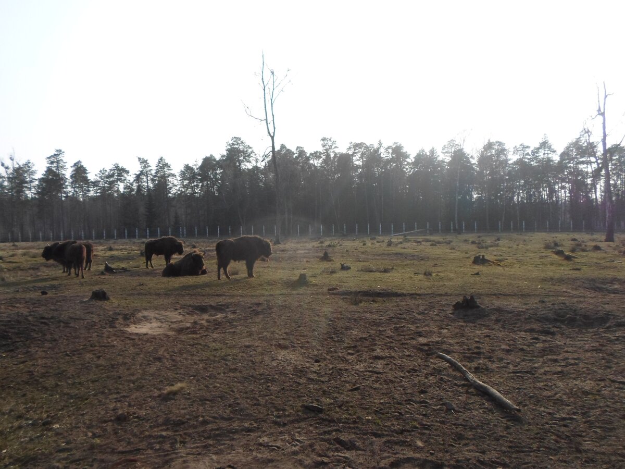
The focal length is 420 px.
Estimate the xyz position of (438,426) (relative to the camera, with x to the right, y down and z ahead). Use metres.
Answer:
(1.42, 2.16, 4.76)

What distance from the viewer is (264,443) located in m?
4.45

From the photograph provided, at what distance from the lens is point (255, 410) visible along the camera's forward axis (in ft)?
17.0

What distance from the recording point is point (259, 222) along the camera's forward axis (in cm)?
7025

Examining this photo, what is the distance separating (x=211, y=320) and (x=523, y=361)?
6.38 meters

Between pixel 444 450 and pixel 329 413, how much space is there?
54.6 inches

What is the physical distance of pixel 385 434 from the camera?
4.59m

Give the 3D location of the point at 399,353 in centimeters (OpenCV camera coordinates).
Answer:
(146, 199, 707)

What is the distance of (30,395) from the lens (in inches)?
232

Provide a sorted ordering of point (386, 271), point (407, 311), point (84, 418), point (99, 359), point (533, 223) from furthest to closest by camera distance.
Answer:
point (533, 223), point (386, 271), point (407, 311), point (99, 359), point (84, 418)

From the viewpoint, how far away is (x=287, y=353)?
23.4 feet

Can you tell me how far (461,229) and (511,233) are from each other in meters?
13.6

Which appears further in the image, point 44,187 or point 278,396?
point 44,187

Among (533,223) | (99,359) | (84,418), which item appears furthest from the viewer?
(533,223)

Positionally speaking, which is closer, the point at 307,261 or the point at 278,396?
the point at 278,396

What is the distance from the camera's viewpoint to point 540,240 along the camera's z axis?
119ft

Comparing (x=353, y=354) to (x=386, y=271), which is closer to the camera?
(x=353, y=354)

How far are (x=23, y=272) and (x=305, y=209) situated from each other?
182 feet

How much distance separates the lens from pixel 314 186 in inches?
2825

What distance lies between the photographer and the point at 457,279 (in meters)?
14.1

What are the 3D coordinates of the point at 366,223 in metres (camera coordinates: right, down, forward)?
(9.11, -1.80, 71.31)

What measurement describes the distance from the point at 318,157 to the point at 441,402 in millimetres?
69032

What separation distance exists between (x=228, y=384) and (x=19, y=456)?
243cm
